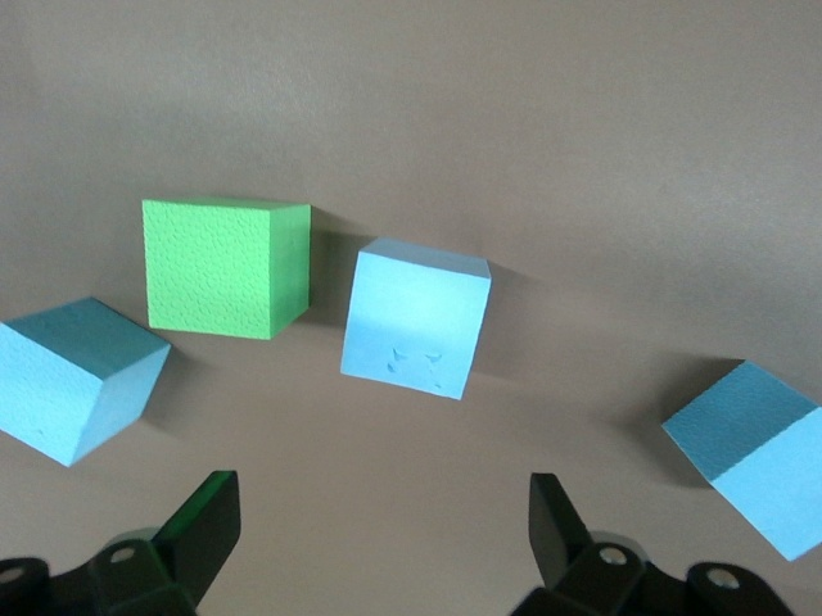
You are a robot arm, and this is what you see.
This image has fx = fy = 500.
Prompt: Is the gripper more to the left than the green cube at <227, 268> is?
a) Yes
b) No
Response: b

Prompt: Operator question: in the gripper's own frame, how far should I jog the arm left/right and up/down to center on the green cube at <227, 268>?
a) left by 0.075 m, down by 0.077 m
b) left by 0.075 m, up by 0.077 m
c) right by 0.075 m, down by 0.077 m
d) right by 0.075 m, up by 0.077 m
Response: b

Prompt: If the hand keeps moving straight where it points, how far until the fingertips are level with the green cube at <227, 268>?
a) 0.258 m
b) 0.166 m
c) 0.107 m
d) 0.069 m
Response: d

